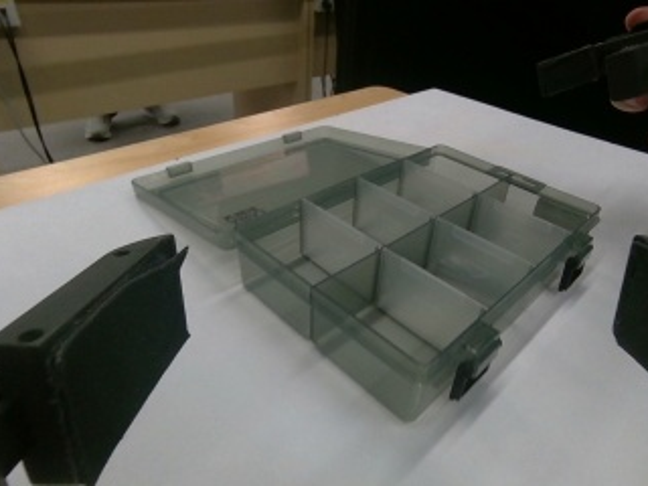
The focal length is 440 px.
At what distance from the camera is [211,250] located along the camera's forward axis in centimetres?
29.2

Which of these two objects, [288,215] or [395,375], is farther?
[288,215]

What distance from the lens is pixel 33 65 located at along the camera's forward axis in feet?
4.225

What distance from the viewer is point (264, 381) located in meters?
0.210

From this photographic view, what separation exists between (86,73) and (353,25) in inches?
33.26

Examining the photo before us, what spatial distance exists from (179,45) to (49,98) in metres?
0.432

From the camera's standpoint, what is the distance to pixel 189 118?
2360mm

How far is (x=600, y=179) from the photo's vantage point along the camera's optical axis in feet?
1.324

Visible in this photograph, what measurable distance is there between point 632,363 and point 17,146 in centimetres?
240.0

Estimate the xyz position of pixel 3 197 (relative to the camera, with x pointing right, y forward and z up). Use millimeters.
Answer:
(-262, 375, 37)

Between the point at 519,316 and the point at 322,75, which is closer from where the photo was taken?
the point at 519,316

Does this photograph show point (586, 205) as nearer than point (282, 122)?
Yes

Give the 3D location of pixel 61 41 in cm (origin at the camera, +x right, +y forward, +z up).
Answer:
(-74.7, 129.9, 57.7)

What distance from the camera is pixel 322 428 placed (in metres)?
0.191

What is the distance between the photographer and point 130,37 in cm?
140.5

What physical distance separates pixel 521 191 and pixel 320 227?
0.150 m

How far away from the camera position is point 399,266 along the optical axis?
0.731 feet
